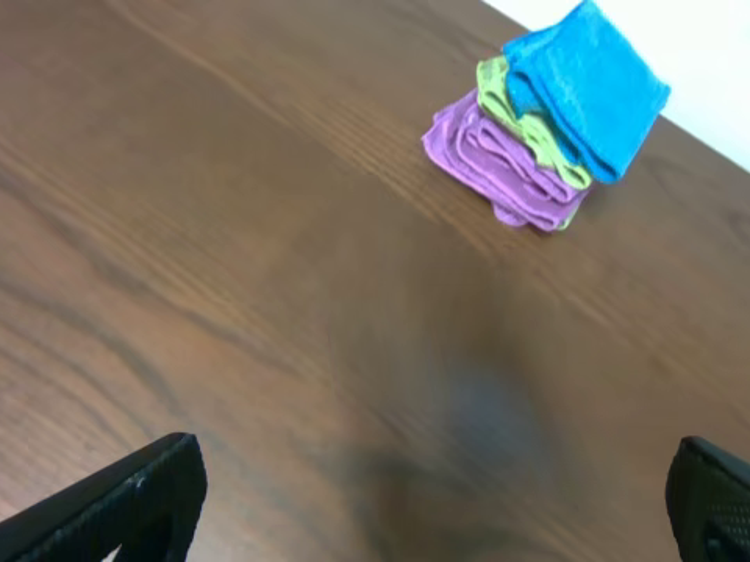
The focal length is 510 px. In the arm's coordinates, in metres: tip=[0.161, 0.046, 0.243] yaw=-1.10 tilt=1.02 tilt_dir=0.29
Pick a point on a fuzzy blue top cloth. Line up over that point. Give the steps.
Fuzzy blue top cloth: pixel (582, 80)
Spot straight below the gripper: (306, 541)
Error right in the image ≈ 0.164 m
Error up in the image ≈ 0.331 m
Image right, in the arm's axes = (cos(yaw), sin(yaw)) = (cos(-1.10), sin(-1.10)) = (0.454, -0.891)
Image up, in the arm's axes = (-sin(yaw), cos(yaw)) = (0.891, 0.454)
Move = error right × image right + error up × image up = 0.164 × (0.454, -0.891) + 0.331 × (0.891, 0.454) = (0.369, 0.004) m
New position = tip + move = (0.161, 0.046) + (0.369, 0.004) = (0.530, 0.050) m
Distance to move = √(0.369² + 0.004²) = 0.369 m
Already lined up (within 0.02 m)? 0.369 ≥ 0.02, so no
